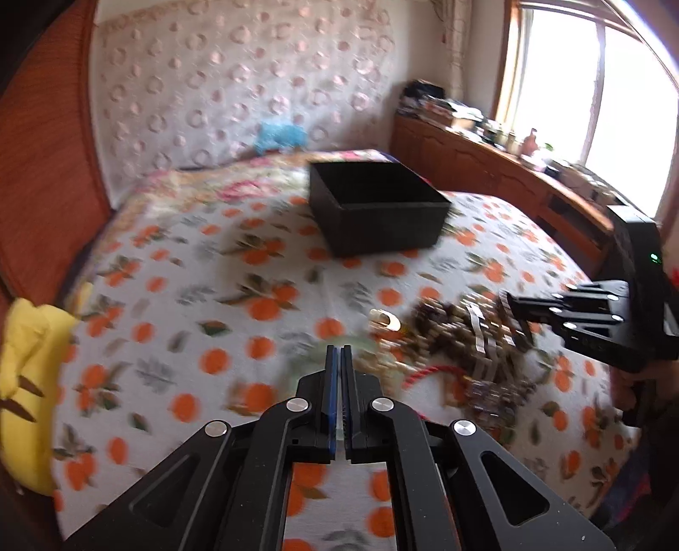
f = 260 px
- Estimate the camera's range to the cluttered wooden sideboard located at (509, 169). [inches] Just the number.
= 43.5
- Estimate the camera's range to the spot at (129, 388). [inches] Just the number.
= 5.3
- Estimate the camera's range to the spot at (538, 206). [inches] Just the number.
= 39.5
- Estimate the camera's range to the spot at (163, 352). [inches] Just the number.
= 6.3
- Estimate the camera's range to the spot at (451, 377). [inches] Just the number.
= 6.7
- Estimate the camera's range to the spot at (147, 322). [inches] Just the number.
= 6.9
